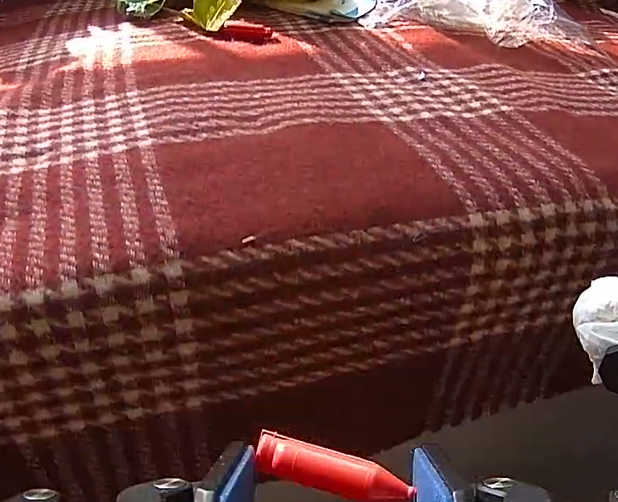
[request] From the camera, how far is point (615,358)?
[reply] 17.4 cm
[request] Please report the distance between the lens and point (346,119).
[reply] 31.7 cm
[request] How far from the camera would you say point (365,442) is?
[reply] 30.7 cm
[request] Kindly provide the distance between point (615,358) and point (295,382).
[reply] 14.1 cm
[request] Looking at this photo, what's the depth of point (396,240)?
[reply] 24.3 cm
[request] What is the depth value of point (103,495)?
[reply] 26.5 cm
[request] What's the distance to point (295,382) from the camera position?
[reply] 26.4 cm
